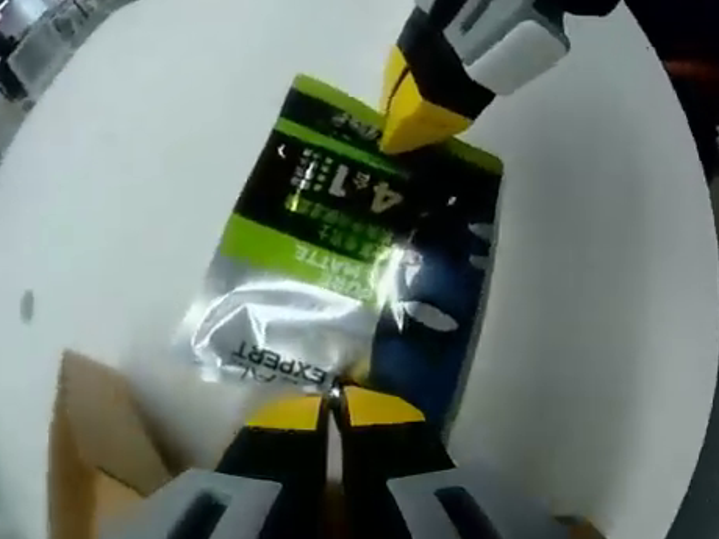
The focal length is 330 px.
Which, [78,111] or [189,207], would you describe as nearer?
[189,207]

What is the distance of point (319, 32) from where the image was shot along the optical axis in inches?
10.00

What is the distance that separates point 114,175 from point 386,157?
266mm

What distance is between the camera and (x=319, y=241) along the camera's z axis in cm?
14.5

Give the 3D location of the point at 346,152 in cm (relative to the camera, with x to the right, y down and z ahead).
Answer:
(-0.6, -5.5, 15.0)

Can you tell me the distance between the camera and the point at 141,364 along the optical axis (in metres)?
0.181

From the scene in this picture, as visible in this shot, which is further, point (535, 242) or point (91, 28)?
point (91, 28)

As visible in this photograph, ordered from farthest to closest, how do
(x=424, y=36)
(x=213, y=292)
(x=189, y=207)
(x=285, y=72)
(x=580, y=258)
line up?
(x=285, y=72) → (x=189, y=207) → (x=580, y=258) → (x=213, y=292) → (x=424, y=36)

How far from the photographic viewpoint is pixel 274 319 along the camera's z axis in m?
0.136

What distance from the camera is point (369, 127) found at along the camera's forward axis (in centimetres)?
14.9

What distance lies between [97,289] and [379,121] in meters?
0.247

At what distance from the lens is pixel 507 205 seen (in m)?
0.173

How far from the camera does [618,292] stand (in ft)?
0.478

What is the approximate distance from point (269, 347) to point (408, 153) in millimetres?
111

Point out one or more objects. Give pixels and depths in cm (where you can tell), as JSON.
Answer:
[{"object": "open shoe box", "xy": [97, 474]}, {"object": "white table", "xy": [153, 122], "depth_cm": 25.6}]

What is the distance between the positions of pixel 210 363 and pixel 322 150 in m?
0.109

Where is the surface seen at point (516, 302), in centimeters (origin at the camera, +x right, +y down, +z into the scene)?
(8.1, 1.8, 15.7)

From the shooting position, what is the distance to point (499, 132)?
188 mm
